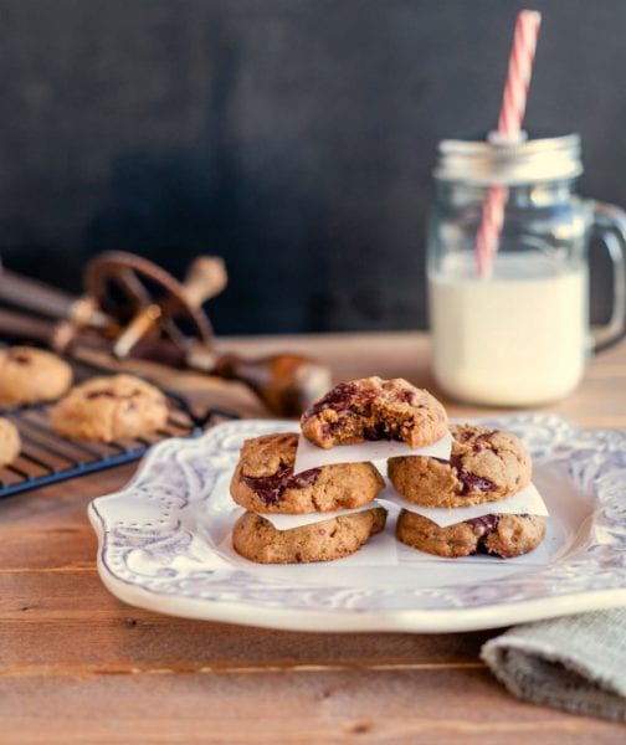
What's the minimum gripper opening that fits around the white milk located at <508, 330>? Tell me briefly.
Around 8.0 cm across.
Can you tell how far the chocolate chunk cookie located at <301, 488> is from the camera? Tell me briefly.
It's 72.8 cm away.
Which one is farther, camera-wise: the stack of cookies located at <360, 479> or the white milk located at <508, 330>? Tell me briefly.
My answer is the white milk.
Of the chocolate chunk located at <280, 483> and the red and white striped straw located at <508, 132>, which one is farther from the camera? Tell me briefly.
That would be the red and white striped straw.
